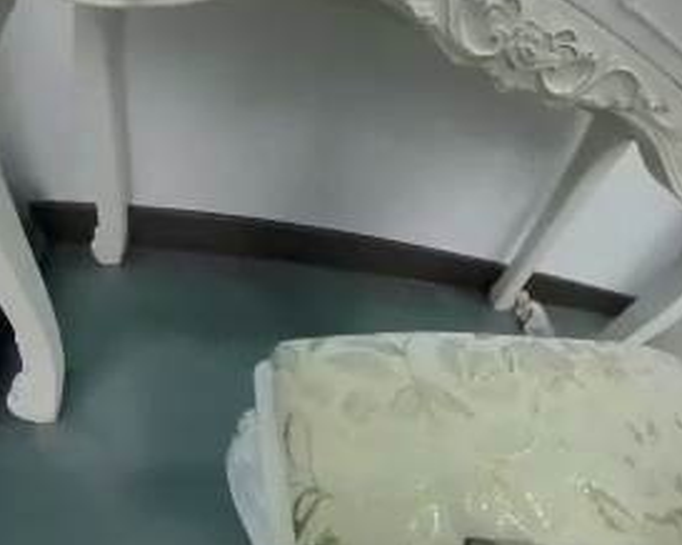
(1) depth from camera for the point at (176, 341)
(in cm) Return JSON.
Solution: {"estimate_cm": 65.3}
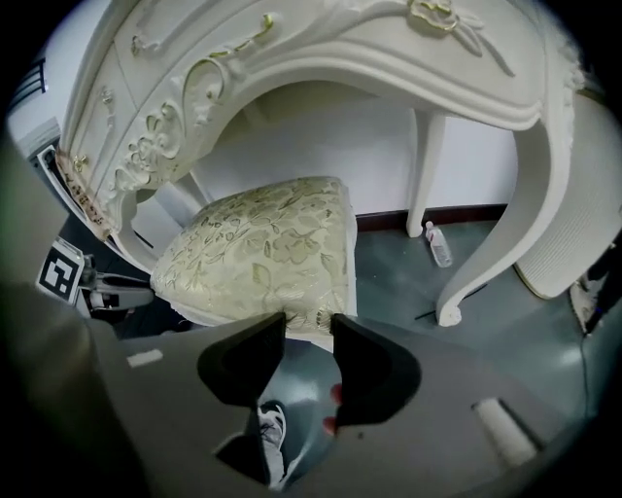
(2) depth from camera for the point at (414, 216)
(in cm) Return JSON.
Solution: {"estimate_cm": 48.7}
